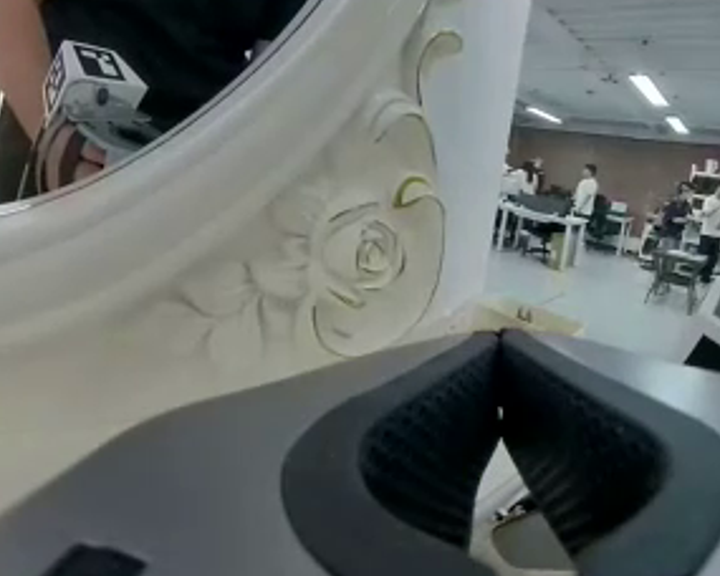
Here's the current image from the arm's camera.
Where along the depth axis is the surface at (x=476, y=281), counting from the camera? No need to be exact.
~423mm
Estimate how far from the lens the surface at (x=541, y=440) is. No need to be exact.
~93mm
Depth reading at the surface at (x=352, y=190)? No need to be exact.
~237mm
